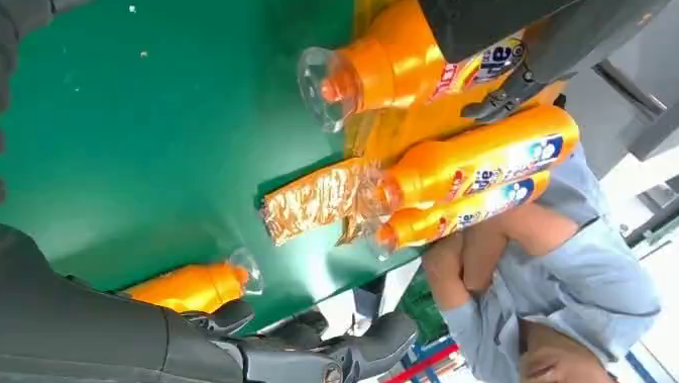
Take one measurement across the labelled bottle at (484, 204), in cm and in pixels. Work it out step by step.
Real size ≈ 26.8 cm
Endpoints: (374, 239), (548, 185)
Size in the image = sqrt((548 - 374)^2 + (239 - 185)^2) = 182 px
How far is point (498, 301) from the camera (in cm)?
83.3
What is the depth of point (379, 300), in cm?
91.1
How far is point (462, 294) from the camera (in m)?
0.877
